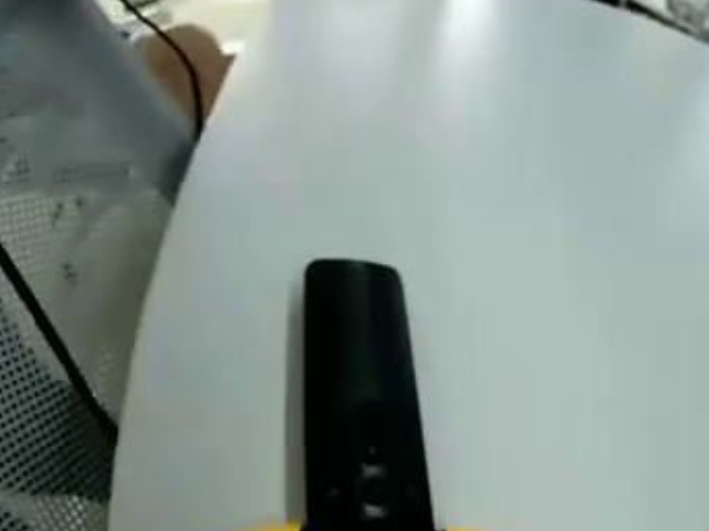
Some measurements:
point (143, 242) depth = 20 cm
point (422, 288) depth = 17 cm
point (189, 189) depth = 21 cm
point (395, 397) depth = 12 cm
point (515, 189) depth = 21 cm
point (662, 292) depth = 17 cm
